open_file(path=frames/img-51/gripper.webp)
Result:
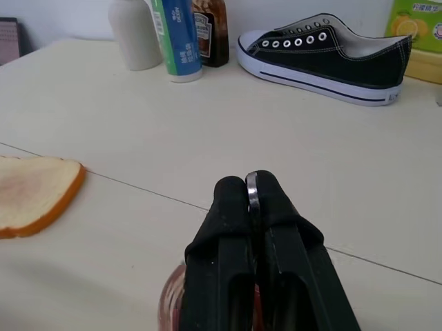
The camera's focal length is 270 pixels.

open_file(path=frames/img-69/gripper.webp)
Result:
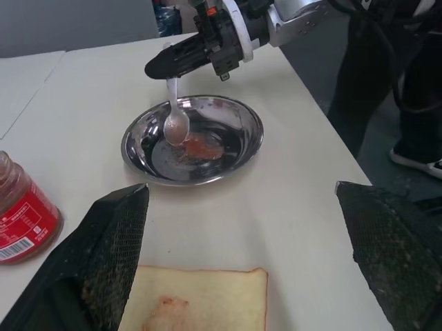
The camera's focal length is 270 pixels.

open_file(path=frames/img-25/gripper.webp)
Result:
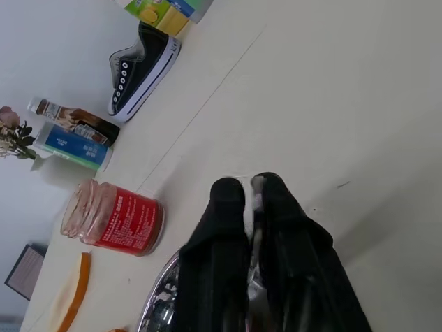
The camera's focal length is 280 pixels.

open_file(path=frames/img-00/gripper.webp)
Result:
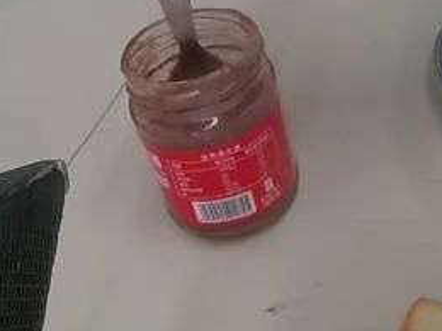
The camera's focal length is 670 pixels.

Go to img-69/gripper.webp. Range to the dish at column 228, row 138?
Roughly 28.9 cm
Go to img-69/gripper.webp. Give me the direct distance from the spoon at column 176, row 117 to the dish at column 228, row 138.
Roughly 6.4 cm
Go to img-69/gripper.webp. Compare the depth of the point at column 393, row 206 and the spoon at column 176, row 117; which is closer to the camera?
The point at column 393, row 206
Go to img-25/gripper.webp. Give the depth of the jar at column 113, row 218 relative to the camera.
Roughly 24.1 cm
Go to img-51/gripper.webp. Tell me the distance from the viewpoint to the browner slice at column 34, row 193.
Roughly 27.4 cm
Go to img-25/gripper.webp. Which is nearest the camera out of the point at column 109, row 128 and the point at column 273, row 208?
The point at column 273, row 208
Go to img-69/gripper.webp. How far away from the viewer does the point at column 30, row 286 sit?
Roughly 5.6 cm
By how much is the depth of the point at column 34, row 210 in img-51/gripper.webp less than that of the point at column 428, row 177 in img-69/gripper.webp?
74.7 cm
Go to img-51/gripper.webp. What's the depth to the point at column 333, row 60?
Roughly 36.8 cm
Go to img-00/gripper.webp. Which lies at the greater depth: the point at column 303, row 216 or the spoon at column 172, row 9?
The point at column 303, row 216
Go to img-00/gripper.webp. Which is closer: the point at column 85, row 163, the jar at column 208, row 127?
The jar at column 208, row 127
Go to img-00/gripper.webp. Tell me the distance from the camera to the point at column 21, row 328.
Roughly 8.2 cm
